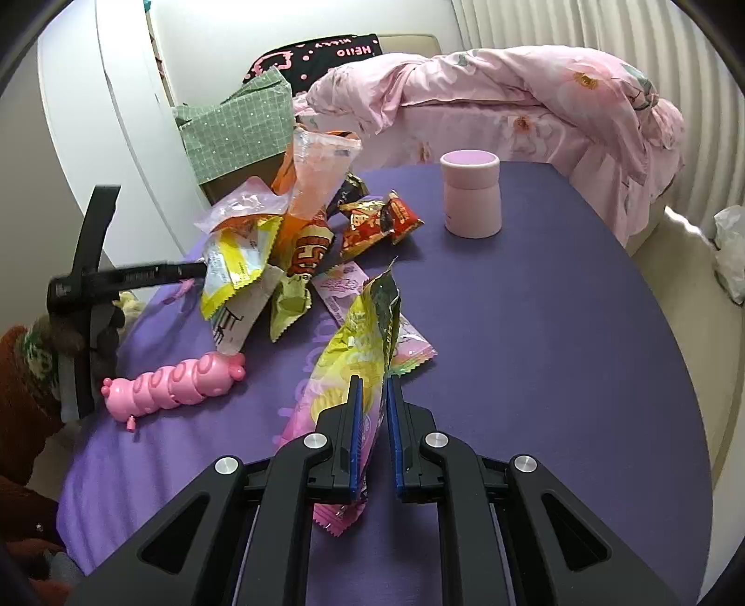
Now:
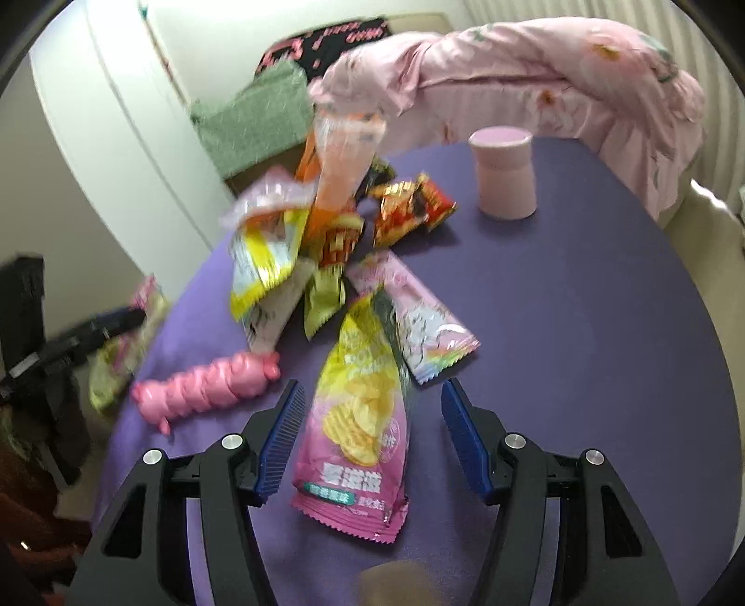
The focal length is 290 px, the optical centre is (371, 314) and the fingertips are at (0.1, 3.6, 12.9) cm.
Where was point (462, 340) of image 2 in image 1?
[420, 349]
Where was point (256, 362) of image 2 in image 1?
[222, 362]
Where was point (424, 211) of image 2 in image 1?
[392, 225]
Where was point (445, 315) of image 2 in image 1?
[405, 324]
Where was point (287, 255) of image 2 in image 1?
[258, 261]
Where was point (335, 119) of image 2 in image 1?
[314, 133]
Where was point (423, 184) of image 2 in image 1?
[393, 200]
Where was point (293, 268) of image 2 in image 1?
[262, 273]
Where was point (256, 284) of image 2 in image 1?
[227, 286]
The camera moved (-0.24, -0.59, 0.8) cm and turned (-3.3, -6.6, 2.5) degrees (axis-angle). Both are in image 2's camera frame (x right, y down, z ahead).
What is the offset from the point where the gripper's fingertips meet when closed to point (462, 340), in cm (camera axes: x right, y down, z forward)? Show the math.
Same point in image 1: (420, 349)
Lens distortion: too large to triangulate
Depth by eye ≈ 14.8 cm
Right of the camera ≈ 4.8 cm
Down from the camera ≈ 1.4 cm
Offset = (right, down, depth) - fingertips = (4.8, 1.4, 14.8) - (0.1, 3.6, 12.9) = (4.7, -2.2, 1.9) cm
Is that point where the fingertips would close? no
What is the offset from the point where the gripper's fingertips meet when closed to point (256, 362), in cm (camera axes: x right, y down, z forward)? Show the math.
Same point in image 1: (222, 362)
Lens distortion: too large to triangulate
Depth by eye ≈ 17.2 cm
Right of the camera ≈ -7.3 cm
Down from the camera ≈ 3.1 cm
Offset = (right, down, depth) - fingertips = (-7.3, 3.1, 17.2) - (0.1, 3.6, 12.9) = (-7.4, -0.5, 4.3) cm
Is that point where the fingertips would close? no
